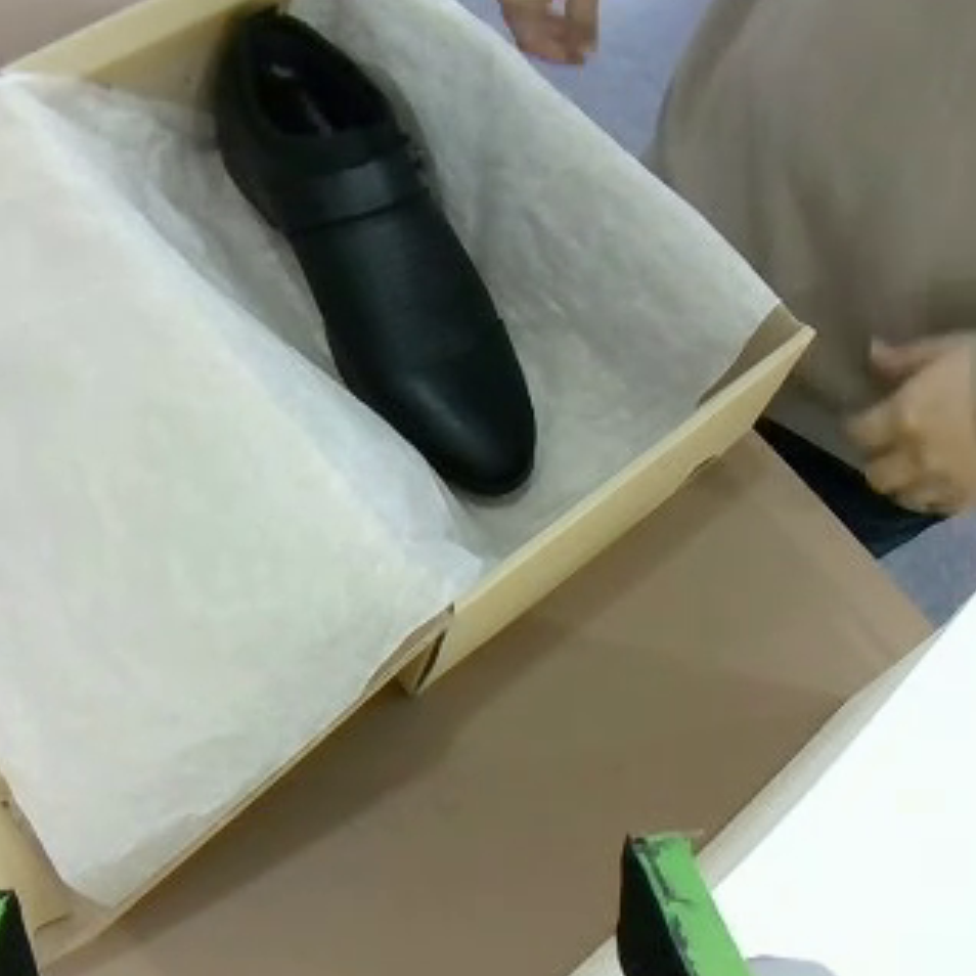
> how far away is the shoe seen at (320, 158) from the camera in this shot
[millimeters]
Approximately 496mm
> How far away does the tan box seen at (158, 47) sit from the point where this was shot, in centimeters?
Approximately 52.8cm
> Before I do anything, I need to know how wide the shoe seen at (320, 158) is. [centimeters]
Approximately 7.2cm
